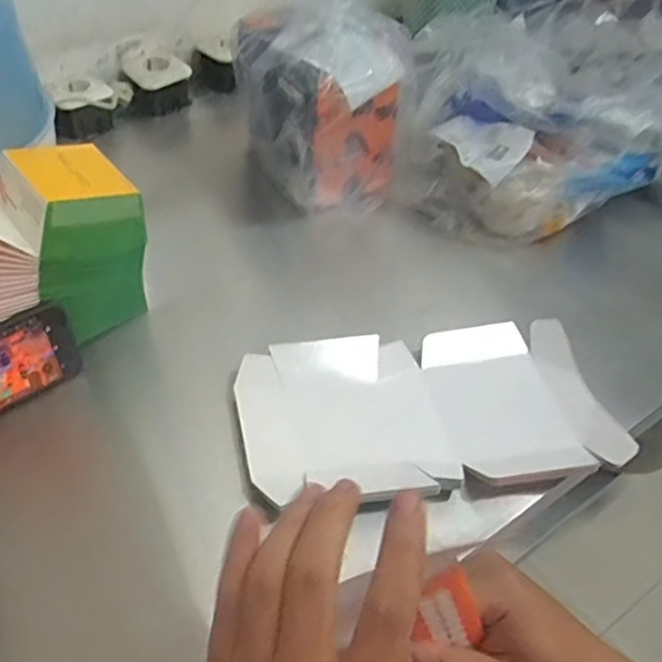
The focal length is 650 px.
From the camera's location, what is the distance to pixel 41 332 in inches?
21.81

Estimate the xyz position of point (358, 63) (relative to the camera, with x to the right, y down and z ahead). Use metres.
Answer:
(0.023, -0.270, 0.709)

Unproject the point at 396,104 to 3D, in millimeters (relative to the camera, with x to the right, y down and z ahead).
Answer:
(68, -251, 780)

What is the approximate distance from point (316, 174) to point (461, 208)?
0.177 metres

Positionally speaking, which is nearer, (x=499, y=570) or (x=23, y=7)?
(x=499, y=570)

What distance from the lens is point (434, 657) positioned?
309mm

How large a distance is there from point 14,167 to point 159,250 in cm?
47.4

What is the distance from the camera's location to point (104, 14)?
88.5cm

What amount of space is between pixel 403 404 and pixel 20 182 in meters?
0.382

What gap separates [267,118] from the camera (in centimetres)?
78.9

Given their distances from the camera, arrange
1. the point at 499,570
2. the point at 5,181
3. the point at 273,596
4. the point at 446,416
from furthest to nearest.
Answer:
the point at 446,416
the point at 5,181
the point at 499,570
the point at 273,596

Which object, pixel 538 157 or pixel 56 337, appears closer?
pixel 56 337

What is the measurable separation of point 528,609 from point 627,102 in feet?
2.091

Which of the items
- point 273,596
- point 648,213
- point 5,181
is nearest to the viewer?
point 273,596

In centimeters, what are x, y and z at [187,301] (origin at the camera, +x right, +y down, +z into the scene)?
(-23.4, -4.7, 104.1)

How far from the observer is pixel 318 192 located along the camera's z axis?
2.554ft

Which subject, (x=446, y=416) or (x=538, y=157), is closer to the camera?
(x=446, y=416)

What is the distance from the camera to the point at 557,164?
77.4cm

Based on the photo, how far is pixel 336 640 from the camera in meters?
0.218

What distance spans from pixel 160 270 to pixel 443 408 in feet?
1.910

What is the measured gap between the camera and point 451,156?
794mm

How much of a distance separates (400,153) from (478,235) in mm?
140

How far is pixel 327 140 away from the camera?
2.497 feet
